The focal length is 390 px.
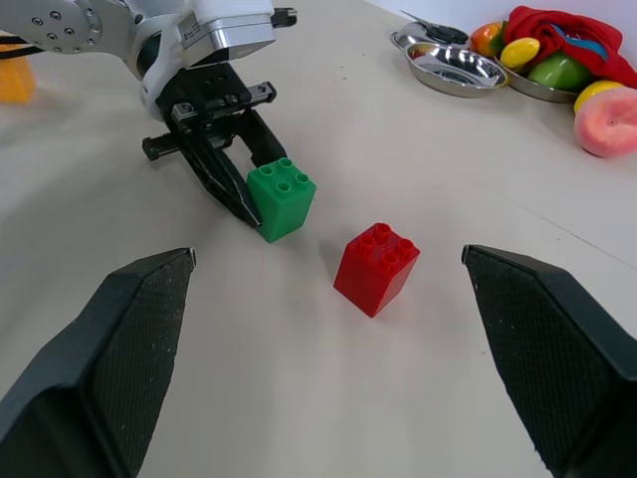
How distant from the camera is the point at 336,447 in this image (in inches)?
7.05

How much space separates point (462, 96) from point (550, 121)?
4.58 inches

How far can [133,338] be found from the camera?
0.221ft

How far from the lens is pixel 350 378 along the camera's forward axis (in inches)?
8.08

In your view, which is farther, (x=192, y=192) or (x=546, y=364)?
(x=192, y=192)

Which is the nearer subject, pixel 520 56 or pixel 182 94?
pixel 182 94

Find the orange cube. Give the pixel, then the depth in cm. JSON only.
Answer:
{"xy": [15, 70], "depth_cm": 30.7}

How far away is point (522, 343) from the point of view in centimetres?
7.6

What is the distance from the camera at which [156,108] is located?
26.3 cm

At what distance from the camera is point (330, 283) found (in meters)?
0.251

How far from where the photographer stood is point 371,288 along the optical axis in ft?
0.736

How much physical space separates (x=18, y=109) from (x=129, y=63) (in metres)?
0.139

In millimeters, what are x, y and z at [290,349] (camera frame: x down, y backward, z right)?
(62, -213, -12)

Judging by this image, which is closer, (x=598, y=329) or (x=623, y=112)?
(x=598, y=329)

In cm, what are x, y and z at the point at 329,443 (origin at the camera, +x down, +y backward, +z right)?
(9.6, -18.0, 0.8)

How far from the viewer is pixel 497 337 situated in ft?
0.283

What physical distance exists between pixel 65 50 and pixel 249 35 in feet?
0.490

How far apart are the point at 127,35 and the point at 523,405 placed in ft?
0.996
